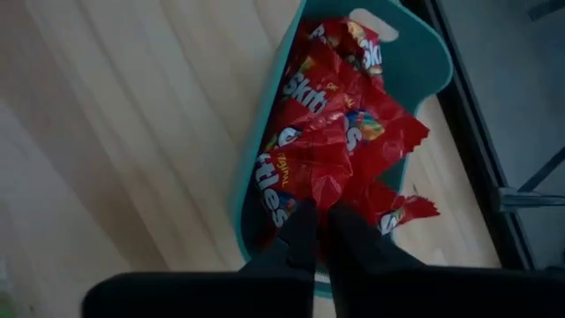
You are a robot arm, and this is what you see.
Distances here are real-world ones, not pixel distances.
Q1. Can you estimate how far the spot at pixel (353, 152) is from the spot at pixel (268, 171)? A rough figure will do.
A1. around 4 centimetres

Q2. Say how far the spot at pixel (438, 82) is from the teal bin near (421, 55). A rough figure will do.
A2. around 2 centimetres

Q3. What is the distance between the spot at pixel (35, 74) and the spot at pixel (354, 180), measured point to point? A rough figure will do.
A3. around 16 centimetres

